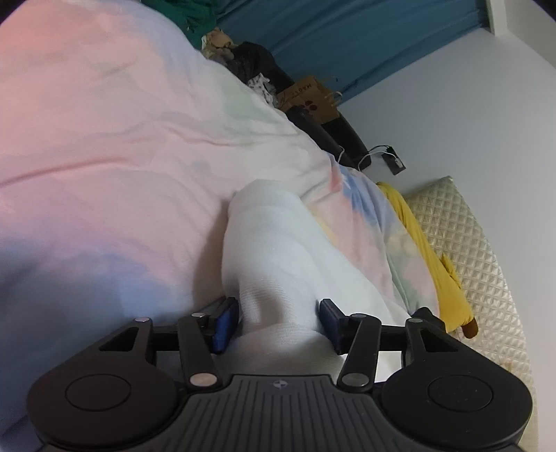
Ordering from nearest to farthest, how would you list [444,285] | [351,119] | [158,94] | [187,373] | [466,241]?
[187,373] < [158,94] < [444,285] < [466,241] < [351,119]

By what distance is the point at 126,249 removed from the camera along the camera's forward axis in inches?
4.65

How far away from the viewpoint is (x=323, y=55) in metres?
1.35

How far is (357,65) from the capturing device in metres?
1.47

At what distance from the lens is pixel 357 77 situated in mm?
1564

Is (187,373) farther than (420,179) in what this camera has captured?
No

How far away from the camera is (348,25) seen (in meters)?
1.16

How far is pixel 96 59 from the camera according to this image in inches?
5.28

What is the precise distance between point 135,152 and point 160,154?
2.3 cm

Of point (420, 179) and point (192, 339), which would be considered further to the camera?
point (420, 179)

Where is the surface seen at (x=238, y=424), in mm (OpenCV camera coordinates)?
(-10, 41, 47)

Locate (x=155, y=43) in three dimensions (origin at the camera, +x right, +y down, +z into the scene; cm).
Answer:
(-14.0, -21.8, 19.7)

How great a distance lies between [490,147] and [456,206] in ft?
1.66

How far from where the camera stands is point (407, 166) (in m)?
1.37

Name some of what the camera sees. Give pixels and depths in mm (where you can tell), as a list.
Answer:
- cardboard bag (309, 101): 1398 mm
- yellow cloth (427, 250): 937 mm
- white knit garment (278, 257)
- pastel bedspread (104, 146): 130 mm
- quilted cream headboard (469, 243): 979 mm

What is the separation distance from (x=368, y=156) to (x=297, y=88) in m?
0.60

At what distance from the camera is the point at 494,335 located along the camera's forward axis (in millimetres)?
864

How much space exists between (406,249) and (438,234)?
0.46 meters
